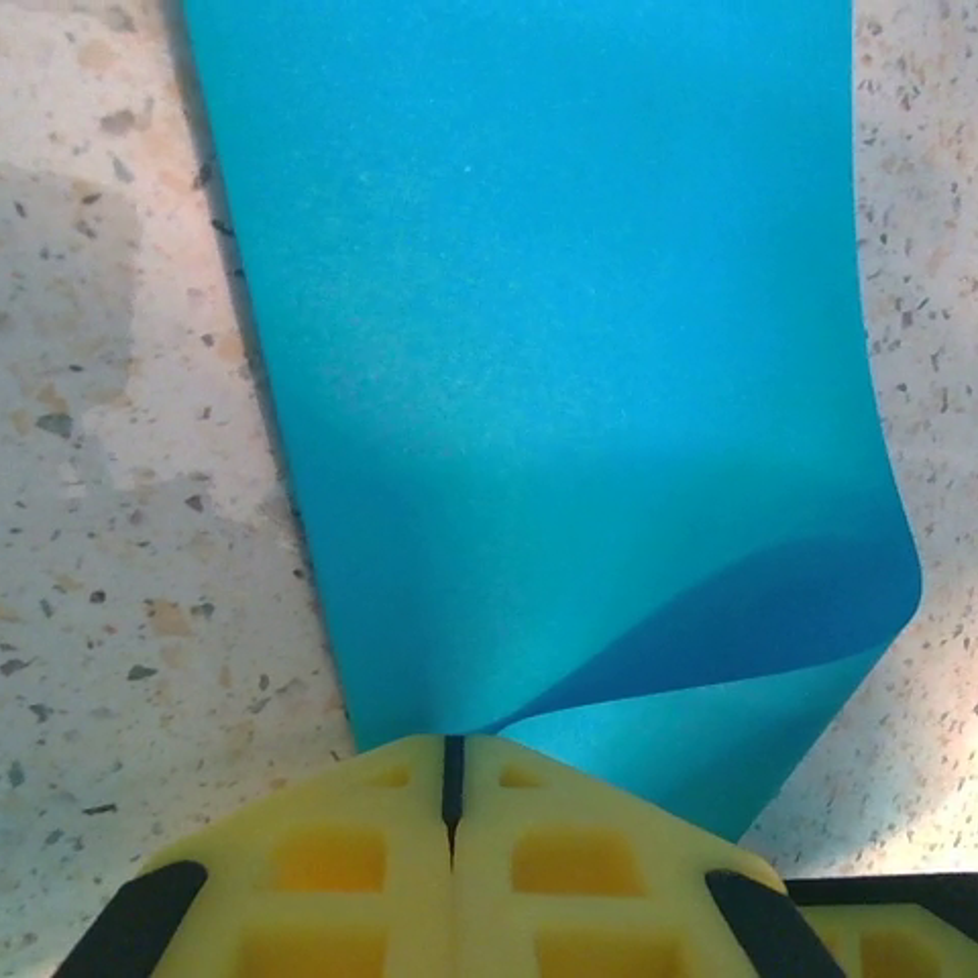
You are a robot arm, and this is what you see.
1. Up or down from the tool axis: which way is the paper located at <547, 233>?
up
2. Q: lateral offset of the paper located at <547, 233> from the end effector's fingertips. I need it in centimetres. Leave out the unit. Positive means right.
1.0
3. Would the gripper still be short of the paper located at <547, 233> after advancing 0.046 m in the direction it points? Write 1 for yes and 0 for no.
0
